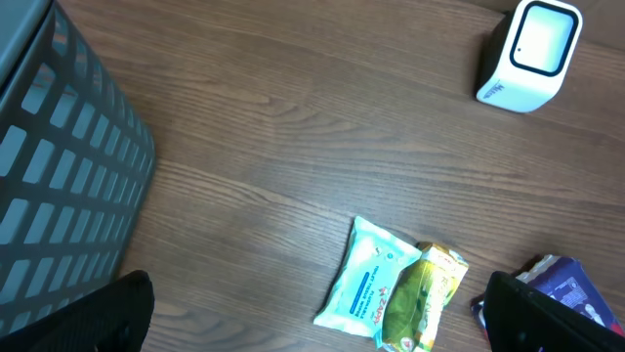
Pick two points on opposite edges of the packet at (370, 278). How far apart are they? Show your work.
Real span: about 12.3 cm
Opposite edges: (349, 332), (389, 232)
Span in the image = sqrt((389 - 349)^2 + (332 - 232)^2) = 108 px
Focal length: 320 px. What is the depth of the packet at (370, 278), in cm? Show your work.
Distance = focal length * real span / span in the image = 320 * 12.3 / 108 = 36.4 cm
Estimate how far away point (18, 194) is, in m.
0.178
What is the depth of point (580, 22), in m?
0.399
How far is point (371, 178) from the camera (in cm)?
41.9
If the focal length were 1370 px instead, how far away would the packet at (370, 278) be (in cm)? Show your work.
Distance = focal length * real span / span in the image = 1370 * 12.3 / 108 = 156.0 cm
